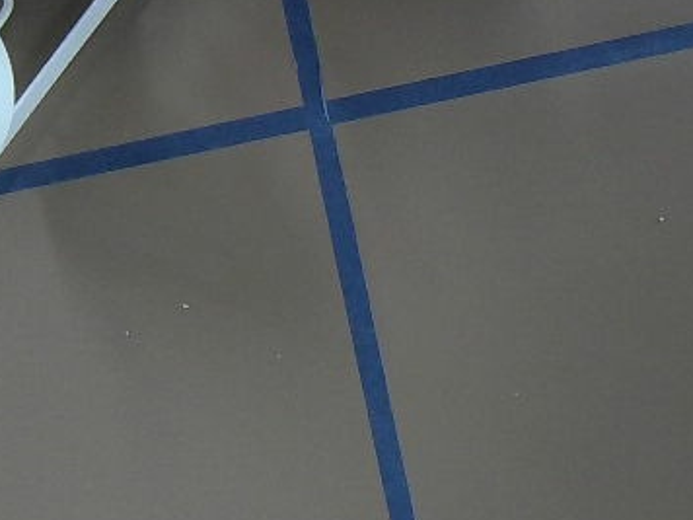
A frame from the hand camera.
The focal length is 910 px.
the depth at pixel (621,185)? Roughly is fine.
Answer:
~36 cm
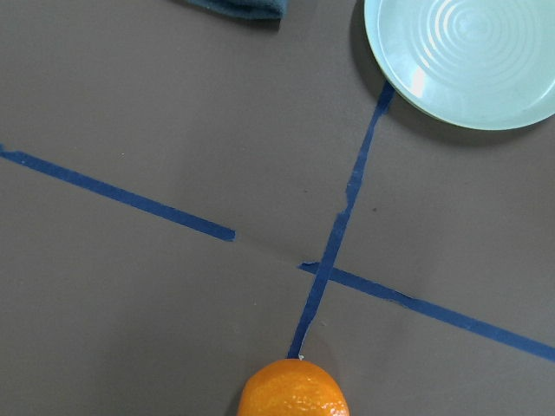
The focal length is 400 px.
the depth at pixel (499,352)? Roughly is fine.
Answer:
~30 cm
